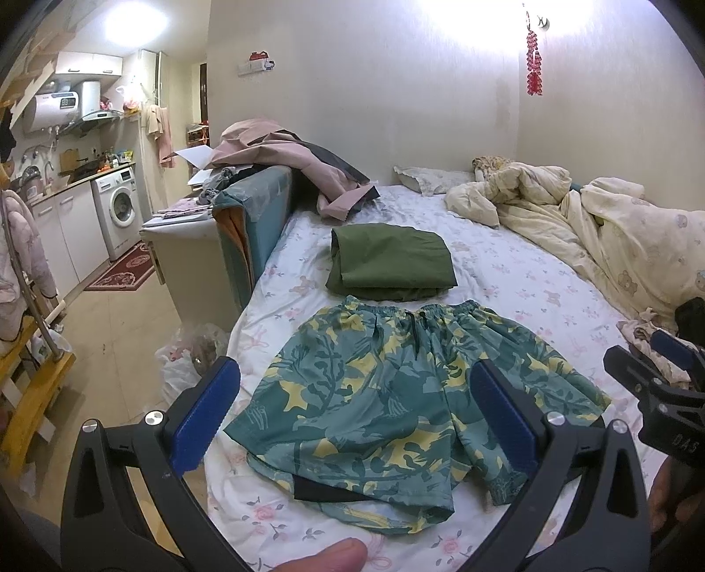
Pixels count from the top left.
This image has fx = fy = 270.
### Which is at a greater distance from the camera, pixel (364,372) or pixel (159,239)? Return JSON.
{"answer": "pixel (159,239)"}

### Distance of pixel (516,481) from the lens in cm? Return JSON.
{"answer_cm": 19.6}

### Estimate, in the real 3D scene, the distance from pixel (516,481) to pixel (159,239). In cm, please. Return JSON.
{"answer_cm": 97.7}

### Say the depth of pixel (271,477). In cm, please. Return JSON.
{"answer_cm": 21.5}

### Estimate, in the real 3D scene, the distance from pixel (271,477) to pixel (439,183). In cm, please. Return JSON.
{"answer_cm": 148.6}

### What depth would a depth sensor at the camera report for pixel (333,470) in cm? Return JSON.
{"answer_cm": 23.6}

